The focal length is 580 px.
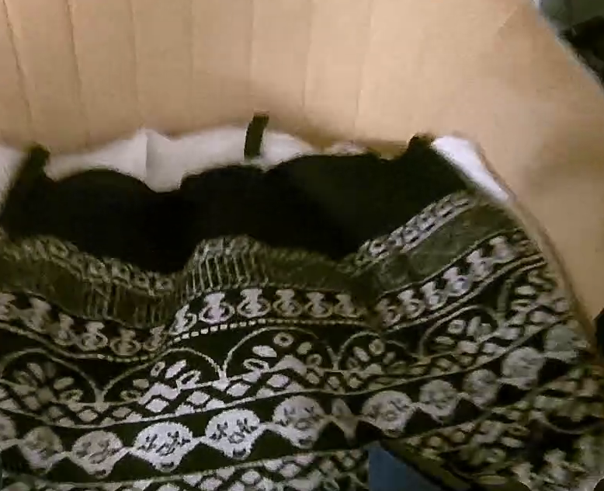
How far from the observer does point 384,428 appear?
0.321m

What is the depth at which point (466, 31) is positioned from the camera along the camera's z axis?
1.384 ft

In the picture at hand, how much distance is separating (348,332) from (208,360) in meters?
0.088

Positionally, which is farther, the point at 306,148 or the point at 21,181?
the point at 306,148

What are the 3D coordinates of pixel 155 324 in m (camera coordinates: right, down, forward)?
(-0.086, 0.046, 0.332)

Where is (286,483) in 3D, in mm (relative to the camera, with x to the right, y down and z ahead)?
(-5, 120, 277)

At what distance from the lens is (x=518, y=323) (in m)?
0.352

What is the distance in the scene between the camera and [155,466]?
279mm

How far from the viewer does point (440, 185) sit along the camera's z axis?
0.416 meters

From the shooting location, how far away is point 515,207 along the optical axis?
1.340 feet

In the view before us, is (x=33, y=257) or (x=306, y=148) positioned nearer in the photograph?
(x=33, y=257)

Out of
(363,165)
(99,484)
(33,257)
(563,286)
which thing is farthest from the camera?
(363,165)

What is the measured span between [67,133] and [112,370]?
0.211m

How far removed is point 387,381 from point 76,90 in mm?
304

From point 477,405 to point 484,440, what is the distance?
0.023 metres

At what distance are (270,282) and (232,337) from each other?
0.143ft

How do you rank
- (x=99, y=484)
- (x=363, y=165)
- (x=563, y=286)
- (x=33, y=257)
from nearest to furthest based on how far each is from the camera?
(x=99, y=484)
(x=33, y=257)
(x=563, y=286)
(x=363, y=165)

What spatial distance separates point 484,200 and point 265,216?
159 mm

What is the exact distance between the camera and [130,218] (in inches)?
15.13

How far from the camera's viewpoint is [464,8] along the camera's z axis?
415mm

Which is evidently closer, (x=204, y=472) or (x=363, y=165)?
(x=204, y=472)

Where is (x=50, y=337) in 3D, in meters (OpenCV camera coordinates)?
(-0.140, 0.050, 0.298)

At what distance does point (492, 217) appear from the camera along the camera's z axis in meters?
0.389
